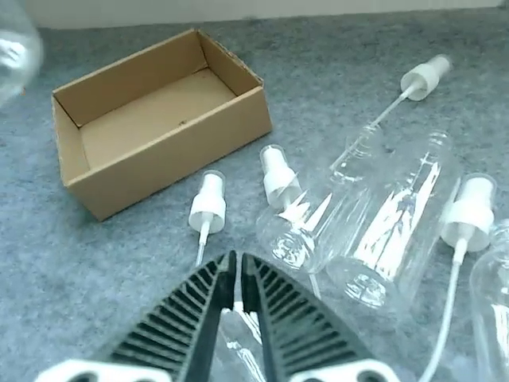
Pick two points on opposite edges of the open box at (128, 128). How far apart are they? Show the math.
Actual size ≈ 15.7 cm
Opposite edges: (59, 165), (247, 66)
Size in the image = √((247 − 59)² + (165 − 66)²) = 212 px
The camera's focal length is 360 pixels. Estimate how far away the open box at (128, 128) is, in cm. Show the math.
Depth = focal length × actual size ÷ size in the image = 360 × 15.7 ÷ 212 = 26.7 cm
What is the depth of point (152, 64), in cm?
35.5
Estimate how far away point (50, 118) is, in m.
0.39
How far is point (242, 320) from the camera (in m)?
0.19
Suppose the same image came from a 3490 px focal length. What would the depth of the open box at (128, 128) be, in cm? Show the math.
Depth = focal length × actual size ÷ size in the image = 3490 × 15.7 ÷ 212 = 258.5 cm
